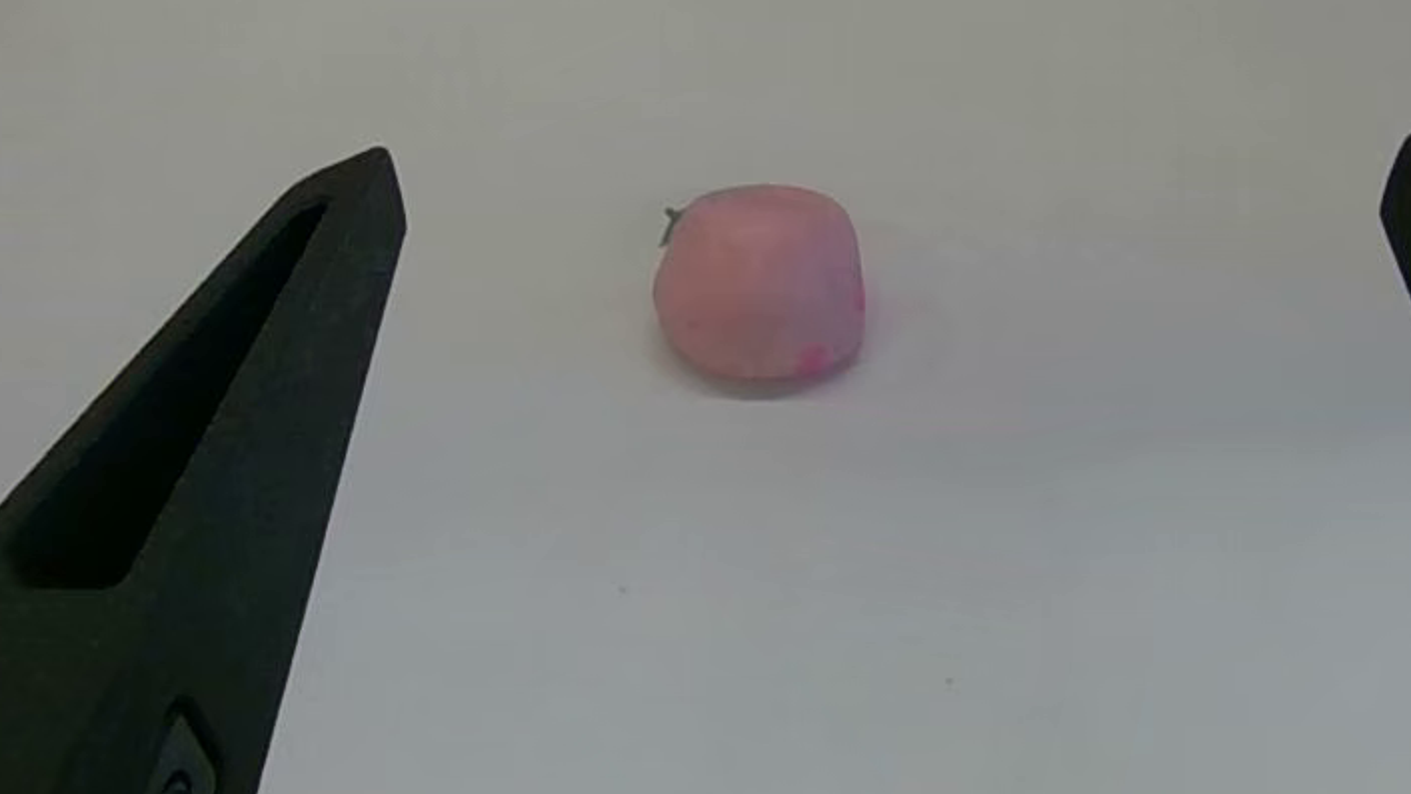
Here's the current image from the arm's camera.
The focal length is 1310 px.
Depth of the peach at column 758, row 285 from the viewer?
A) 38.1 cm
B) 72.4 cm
A)
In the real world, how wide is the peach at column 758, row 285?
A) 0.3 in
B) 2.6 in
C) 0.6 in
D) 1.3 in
B)
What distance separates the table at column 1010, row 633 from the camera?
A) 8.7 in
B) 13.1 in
B)
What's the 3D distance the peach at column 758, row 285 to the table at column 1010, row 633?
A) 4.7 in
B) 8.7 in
A)
